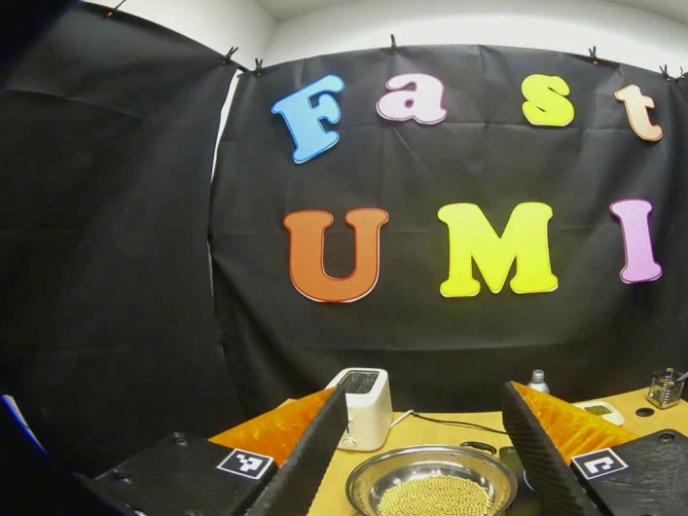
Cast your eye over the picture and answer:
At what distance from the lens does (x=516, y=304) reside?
0.75m

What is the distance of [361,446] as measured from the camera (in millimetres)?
532

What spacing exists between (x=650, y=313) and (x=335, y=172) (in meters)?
1.09

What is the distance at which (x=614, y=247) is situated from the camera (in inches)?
25.52

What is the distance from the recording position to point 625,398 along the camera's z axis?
0.48 meters

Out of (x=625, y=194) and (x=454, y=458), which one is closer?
(x=454, y=458)

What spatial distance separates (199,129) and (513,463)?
1328mm

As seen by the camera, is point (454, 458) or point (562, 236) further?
point (562, 236)

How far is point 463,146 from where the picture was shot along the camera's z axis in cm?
81.6

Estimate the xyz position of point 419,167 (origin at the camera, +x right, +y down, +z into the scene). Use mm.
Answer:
(209, -298, 847)

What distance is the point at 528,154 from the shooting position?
0.76 metres

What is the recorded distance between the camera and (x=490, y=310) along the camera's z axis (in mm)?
773

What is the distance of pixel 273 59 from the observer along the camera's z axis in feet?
3.75

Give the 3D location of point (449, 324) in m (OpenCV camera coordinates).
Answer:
(0.282, 0.211, 0.802)

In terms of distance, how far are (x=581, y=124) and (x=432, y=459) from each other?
1.15 meters

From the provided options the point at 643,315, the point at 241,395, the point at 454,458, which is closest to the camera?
the point at 454,458

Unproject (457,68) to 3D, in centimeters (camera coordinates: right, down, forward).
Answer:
(33.5, -74.7, 83.5)

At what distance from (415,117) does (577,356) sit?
979 millimetres

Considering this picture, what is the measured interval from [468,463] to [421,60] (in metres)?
1.30

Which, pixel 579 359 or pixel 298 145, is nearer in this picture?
pixel 579 359

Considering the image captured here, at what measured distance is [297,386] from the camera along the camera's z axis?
904 mm

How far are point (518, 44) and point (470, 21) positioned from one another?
11.00 inches

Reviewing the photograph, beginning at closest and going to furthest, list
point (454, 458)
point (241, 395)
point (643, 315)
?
1. point (454, 458)
2. point (643, 315)
3. point (241, 395)
